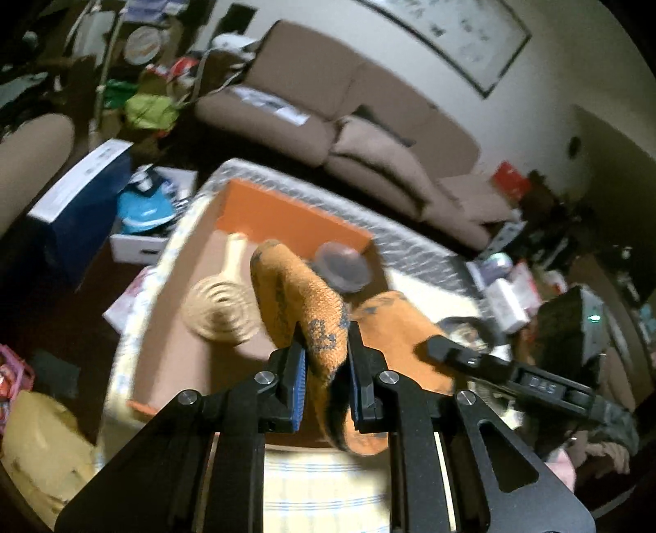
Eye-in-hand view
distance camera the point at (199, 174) Around 39.9 in
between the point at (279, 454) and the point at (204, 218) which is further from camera The point at (204, 218)
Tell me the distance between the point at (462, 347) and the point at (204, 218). Around 11.3 in
